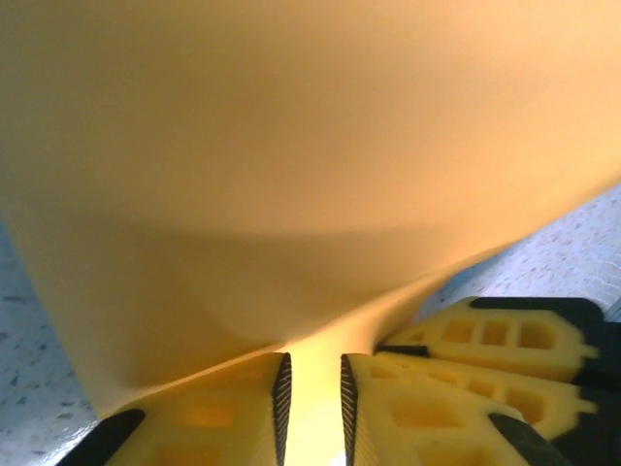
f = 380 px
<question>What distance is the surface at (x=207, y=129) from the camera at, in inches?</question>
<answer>roughly 3 inches</answer>
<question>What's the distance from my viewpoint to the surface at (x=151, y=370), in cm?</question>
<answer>roughly 9 centimetres</answer>
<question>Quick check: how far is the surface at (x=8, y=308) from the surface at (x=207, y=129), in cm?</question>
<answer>roughly 5 centimetres</answer>
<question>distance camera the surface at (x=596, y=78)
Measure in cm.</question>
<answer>roughly 15 centimetres</answer>
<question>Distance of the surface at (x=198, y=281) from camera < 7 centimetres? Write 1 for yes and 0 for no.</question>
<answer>0</answer>
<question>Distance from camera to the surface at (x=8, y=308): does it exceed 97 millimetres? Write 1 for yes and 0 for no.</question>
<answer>0</answer>
